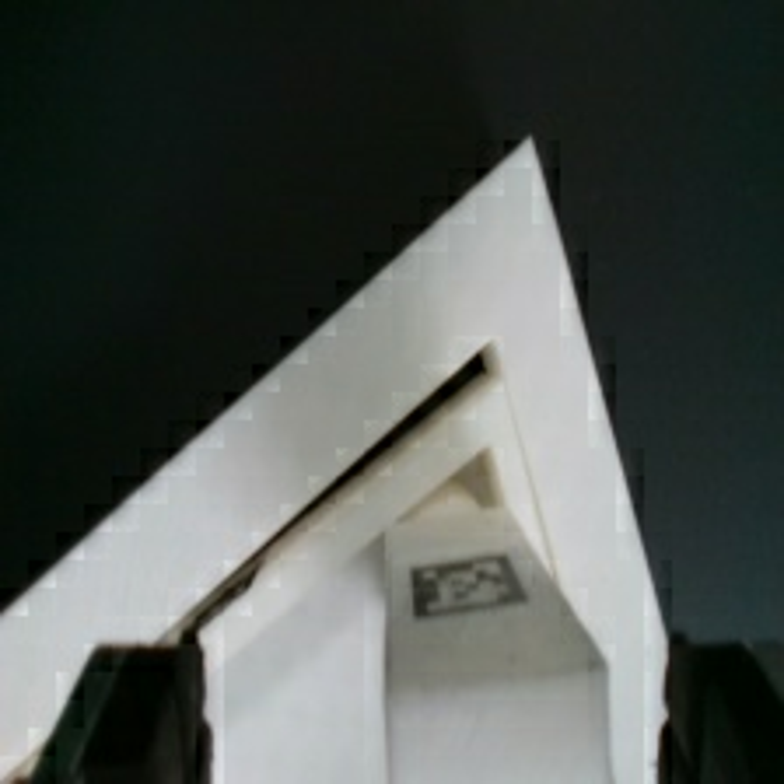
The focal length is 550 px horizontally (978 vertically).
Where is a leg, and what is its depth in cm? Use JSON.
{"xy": [467, 586], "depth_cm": 11.1}
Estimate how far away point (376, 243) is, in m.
0.16
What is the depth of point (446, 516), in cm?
14.8
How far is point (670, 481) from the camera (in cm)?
16.5
